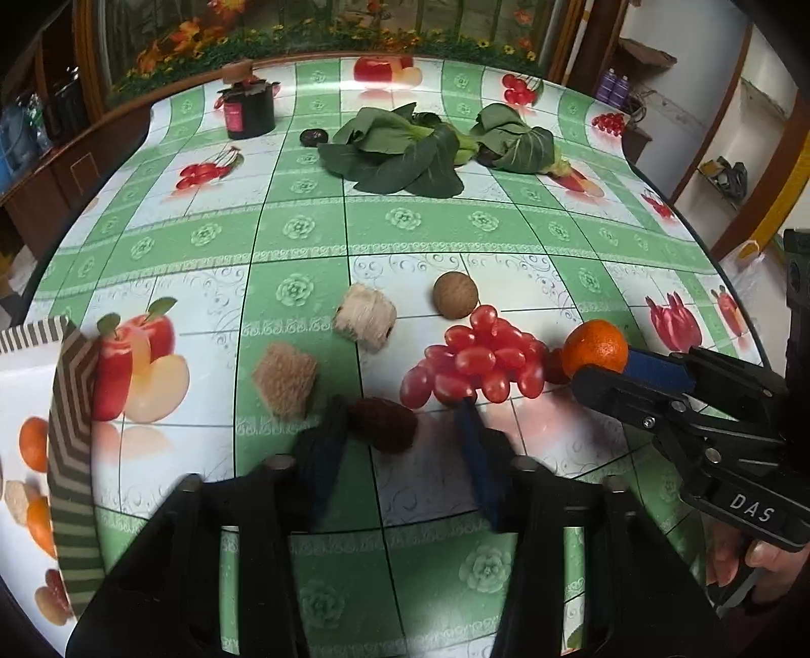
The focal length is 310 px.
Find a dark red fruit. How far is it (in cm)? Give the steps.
Pixel: (385, 423)
Edge pixels: (372, 447), (391, 400)
Size in the image = √((391 - 372)² + (447 - 400)²) = 51 px
Physical size ≈ 2.1 cm
Distance from the camera = focal length · physical size / size in the image = 310 · 2.1 / 51 = 12.8 cm
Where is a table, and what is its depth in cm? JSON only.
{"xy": [304, 228], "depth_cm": 18.5}
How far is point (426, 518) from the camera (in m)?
0.108
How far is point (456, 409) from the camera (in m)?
0.135
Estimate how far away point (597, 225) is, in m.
0.242
